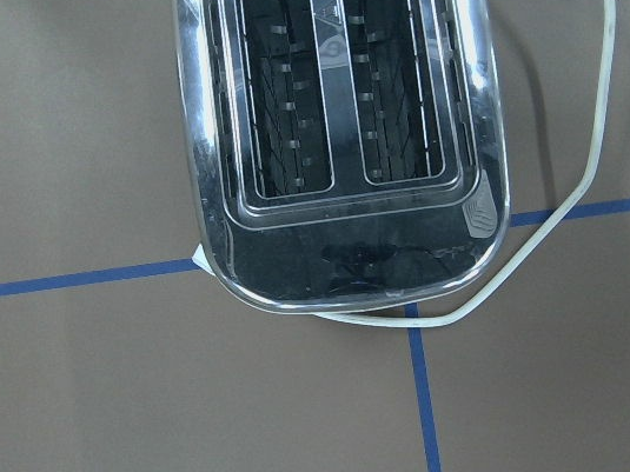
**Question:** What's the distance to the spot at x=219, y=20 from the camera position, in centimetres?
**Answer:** 28.0 centimetres from the camera.

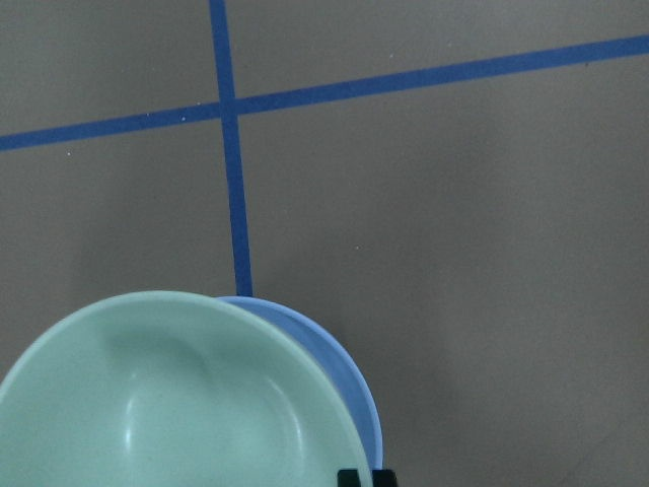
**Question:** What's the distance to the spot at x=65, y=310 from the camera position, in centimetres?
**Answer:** 29.5 centimetres from the camera.

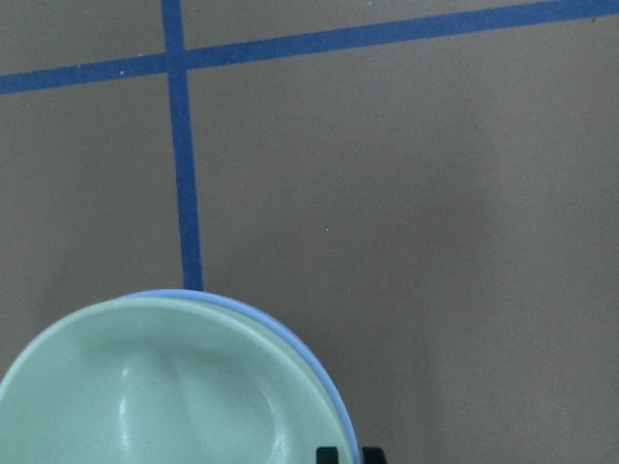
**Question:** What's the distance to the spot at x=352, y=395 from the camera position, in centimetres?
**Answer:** 21.3 centimetres from the camera.

